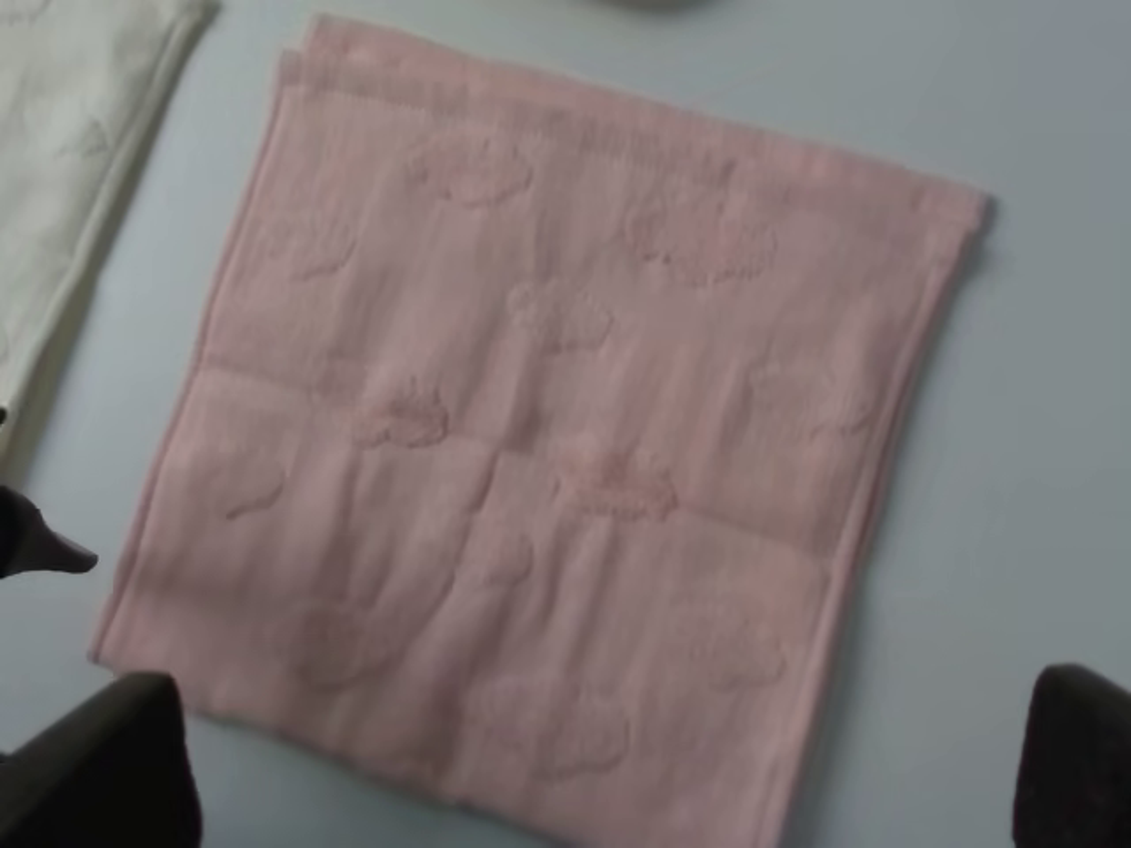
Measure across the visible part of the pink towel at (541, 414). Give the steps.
Real span ≈ 25.3 cm
Edge pixels: (420, 791), (643, 103)
Span in pixels = √((643 − 420)² + (791 − 103)²) = 723 px
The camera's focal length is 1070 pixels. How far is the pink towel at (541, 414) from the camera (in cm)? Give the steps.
Distance from the camera = focal length × real span ÷ span in pixels = 1070 × 25.3 ÷ 723 = 37.4 cm
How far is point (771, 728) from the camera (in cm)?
35.8
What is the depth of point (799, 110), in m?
0.38
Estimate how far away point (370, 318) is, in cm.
38.7
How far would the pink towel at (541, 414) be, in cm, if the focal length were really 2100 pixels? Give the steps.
Distance from the camera = focal length × real span ÷ span in pixels = 2100 × 25.3 ÷ 723 = 73.5 cm
